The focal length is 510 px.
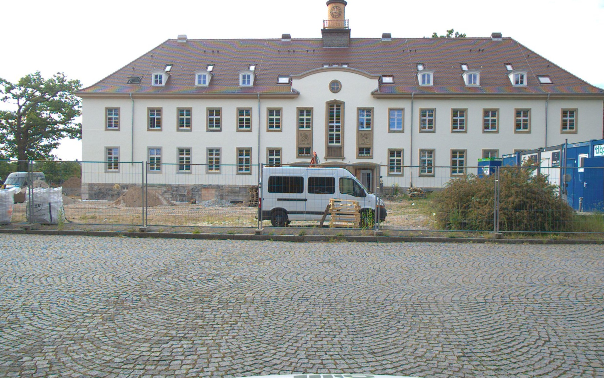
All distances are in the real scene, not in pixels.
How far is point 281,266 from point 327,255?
1.80m

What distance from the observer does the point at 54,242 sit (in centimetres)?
1307

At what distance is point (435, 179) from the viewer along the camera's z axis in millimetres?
48582

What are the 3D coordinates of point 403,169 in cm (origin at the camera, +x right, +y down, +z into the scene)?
(929, -151, 4867)

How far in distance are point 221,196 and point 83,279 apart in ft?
138

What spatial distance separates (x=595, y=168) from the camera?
19250mm

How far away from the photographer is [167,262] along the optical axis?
9500mm

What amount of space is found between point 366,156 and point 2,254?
40.4m

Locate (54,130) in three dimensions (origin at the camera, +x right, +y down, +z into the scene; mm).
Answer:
(-39025, -8077, 78469)

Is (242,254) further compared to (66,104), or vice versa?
(66,104)

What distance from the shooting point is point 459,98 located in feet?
158

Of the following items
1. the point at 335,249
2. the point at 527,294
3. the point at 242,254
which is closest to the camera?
the point at 527,294

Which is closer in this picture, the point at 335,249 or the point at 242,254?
the point at 242,254

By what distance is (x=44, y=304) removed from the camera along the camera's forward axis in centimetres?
641

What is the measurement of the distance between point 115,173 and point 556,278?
48.1m

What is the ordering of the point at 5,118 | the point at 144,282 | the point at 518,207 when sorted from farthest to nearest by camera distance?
the point at 5,118
the point at 518,207
the point at 144,282

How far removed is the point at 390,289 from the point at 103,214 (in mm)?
25963

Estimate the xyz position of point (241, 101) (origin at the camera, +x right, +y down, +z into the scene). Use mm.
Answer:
(-6371, -7820, 49608)

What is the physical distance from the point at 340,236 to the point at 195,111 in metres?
38.0

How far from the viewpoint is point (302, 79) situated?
4920 centimetres

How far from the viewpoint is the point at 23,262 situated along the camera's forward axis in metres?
9.55

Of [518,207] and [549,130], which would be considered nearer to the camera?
[518,207]

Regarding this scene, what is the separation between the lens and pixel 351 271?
8934 millimetres
